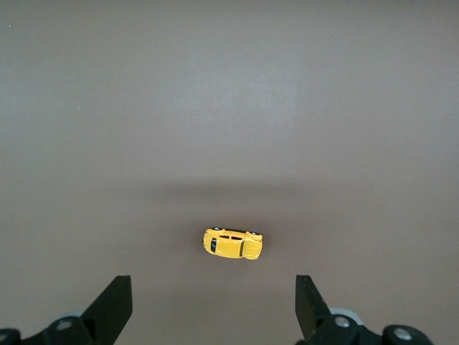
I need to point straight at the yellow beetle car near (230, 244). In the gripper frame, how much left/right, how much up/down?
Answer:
8 millimetres right / 83 millimetres down
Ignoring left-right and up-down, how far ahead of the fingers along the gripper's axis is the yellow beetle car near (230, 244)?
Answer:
approx. 309 millimetres
